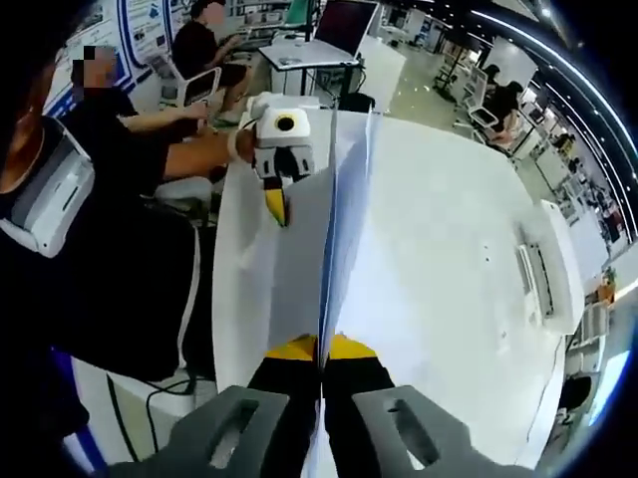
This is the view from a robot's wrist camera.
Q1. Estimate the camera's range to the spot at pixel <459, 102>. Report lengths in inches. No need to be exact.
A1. 101 inches

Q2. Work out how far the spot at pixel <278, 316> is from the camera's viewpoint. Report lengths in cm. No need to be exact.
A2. 30 centimeters

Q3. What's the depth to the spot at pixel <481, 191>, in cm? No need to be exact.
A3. 50 centimeters

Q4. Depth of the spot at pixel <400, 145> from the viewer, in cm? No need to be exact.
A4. 52 centimeters

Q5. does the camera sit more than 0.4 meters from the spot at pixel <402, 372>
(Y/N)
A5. N

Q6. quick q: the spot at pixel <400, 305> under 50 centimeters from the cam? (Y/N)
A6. Y

